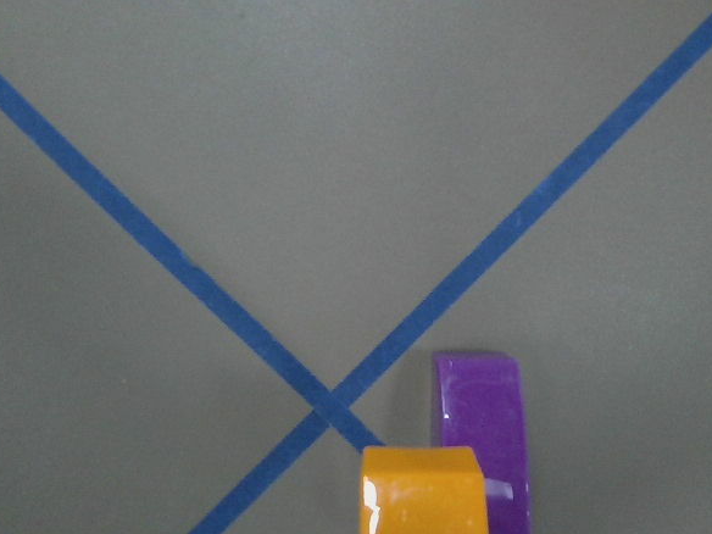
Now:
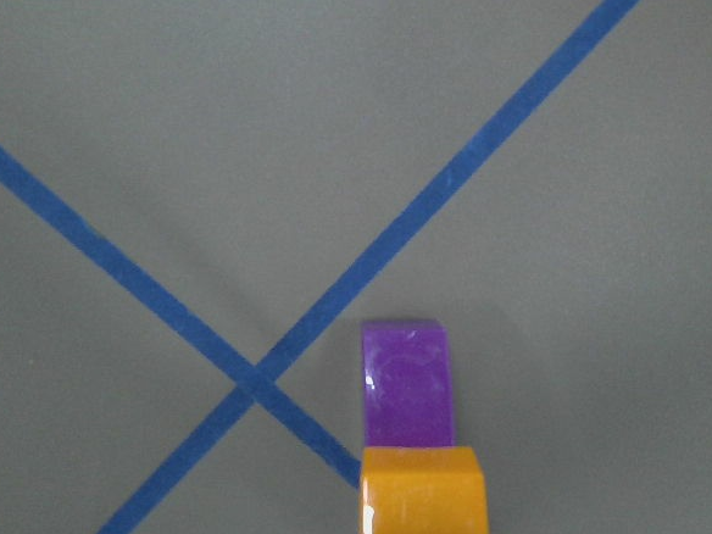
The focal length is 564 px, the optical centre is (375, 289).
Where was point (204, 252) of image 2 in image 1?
[289, 283]
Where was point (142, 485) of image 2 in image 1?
[218, 504]
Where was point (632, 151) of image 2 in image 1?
[691, 198]
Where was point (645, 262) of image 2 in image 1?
[705, 303]
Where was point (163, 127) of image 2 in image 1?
[259, 169]
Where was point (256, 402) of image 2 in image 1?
[331, 426]
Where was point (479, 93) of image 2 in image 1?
[547, 143]
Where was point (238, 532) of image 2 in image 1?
out of view
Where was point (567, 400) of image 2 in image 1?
[630, 435]
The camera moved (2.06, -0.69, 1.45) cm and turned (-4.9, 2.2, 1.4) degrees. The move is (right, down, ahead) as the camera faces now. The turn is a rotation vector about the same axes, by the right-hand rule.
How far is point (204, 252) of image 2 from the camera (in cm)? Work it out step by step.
In image 1: (289, 283)
Lens distortion: small
Without the rotation = (289, 283) rotated by (4.9, -2.2, -1.4) degrees = (266, 237)
Shift in x = 266 - 204 = 62 px
Pixels from centre = 266 - 375 = -109 px
Depth = (focal length * move right - pixels from centre * move ahead) / shift = (564 * 2.06 - (-109) * 1.45) / 62 = (1161.84 - (-158.05)) / 62 = 1319.89 / 62 = 21.3 cm
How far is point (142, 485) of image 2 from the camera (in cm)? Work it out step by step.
In image 1: (218, 504)
Lens distortion: small
Without the rotation = (218, 504) rotated by (4.9, -2.2, -1.4) degrees = (204, 456)
Shift in x = 204 - 142 = 62 px
Pixels from centre = 204 - 375 = -171 px
Depth = (focal length * move right - pixels from centre * move ahead) / shift = (564 * 2.06 - (-171) * 1.45) / 62 = (1161.84 - (-247.95)) / 62 = 1409.79 / 62 = 22.7 cm
